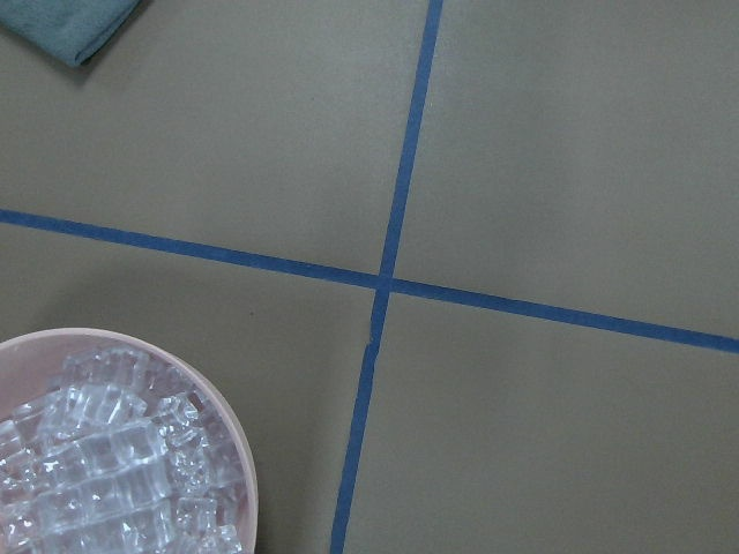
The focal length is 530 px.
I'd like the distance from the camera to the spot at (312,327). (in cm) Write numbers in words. Thirty-eight centimetres
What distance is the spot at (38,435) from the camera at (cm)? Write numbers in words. Thirty-three centimetres
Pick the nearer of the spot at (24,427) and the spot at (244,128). The spot at (24,427)
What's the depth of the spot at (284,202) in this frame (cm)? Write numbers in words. Thirty-nine centimetres
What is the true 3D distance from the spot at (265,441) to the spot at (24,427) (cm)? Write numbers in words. Fifteen centimetres
